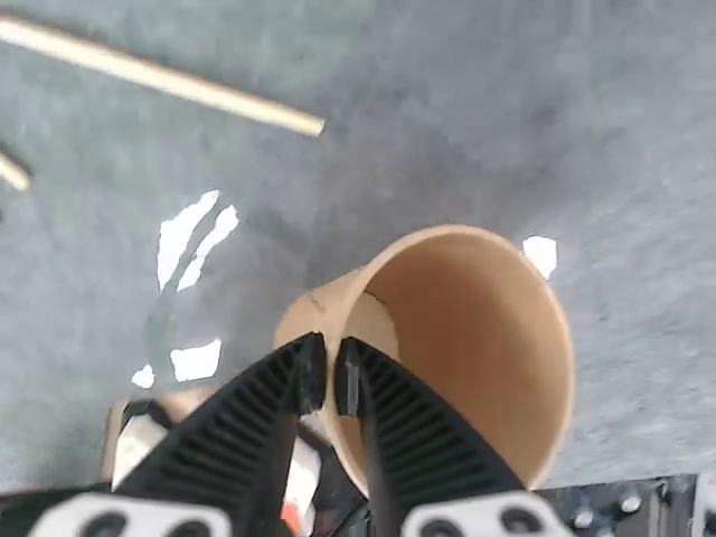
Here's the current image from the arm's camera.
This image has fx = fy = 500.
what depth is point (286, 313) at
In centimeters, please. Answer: 22.2
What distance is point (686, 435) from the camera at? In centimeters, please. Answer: 24.5
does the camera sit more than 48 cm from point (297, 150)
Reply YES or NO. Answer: NO.
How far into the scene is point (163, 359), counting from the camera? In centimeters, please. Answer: 23.8
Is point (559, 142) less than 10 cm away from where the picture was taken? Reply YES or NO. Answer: NO.
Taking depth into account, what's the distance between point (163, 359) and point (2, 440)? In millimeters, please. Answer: 107
